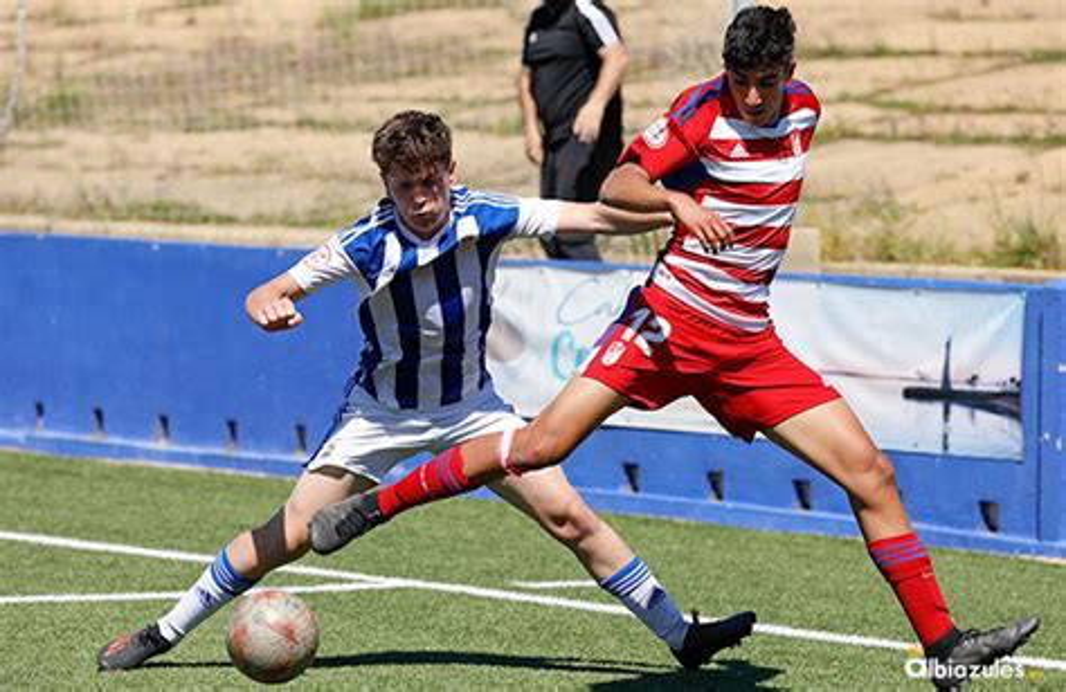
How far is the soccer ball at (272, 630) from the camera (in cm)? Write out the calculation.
Opposite edges: (272, 589), (272, 684)
Physical size ≈ 29.0 cm
Apparent size = 684 − 589 = 95 px
Focal length ≈ 4960 px
Depth = focal length × physical size ÷ apparent size = 4960 × 29.0 ÷ 95 = 1514.1 cm
